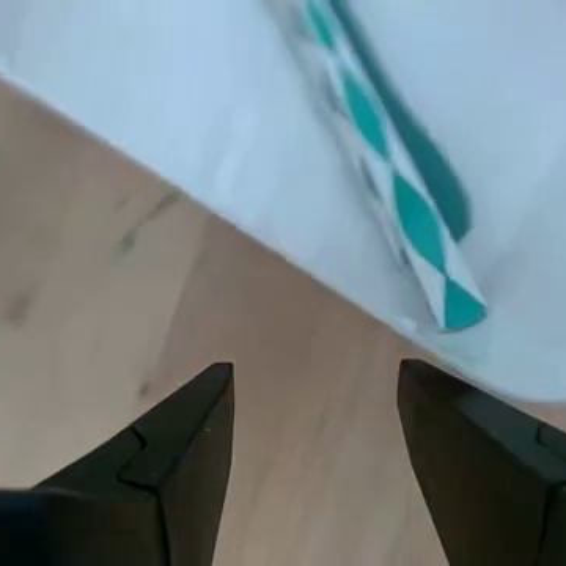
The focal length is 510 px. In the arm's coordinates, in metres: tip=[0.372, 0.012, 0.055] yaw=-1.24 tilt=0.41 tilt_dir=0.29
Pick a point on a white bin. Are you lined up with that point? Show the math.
White bin: at (560, 87)
Spot straight below the gripper: (294, 356)
Error right in the image: about 0.093 m
Error up in the image: about 0.092 m
Image right, in the arm's axes = (cos(yaw), sin(yaw)) = (cos(-1.24), sin(-1.24)) = (0.325, -0.946)
Image up, in the arm's axes = (-sin(yaw), cos(yaw)) = (0.946, 0.325)
Move = error right * image right + error up * image up = 0.093 * (0.325, -0.946) + 0.092 * (0.946, 0.325) = (0.117, -0.058) m
Target = tip + move = (0.372, 0.012) + (0.117, -0.058) = (0.489, -0.046) m
Length of the move = sqrt(0.117^2 + (-0.058)^2) = 0.131 m
Lined up (within 0.02 m)? 0.131 >= 0.02, so no
